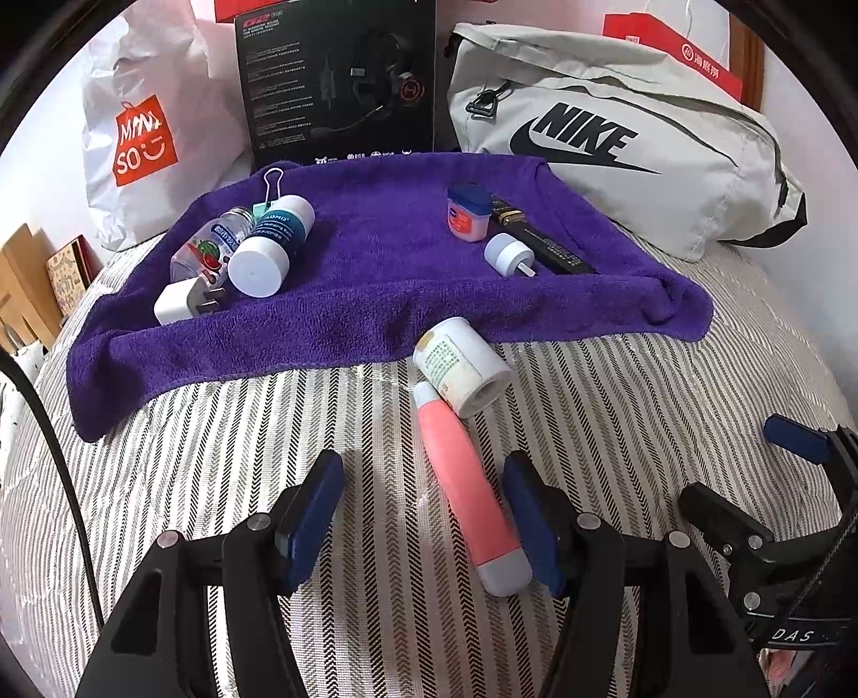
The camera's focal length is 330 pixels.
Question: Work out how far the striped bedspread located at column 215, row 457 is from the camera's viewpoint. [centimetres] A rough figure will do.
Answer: 12 centimetres

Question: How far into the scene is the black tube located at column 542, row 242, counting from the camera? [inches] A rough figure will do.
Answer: 8 inches

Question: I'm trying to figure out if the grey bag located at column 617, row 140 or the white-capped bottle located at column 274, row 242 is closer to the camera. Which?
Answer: the white-capped bottle

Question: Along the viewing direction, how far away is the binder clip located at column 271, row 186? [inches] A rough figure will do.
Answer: 9 inches

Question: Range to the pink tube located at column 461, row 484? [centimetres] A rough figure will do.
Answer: 11 centimetres

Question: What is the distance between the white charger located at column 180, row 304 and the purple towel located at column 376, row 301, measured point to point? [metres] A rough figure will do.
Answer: 0.12 metres

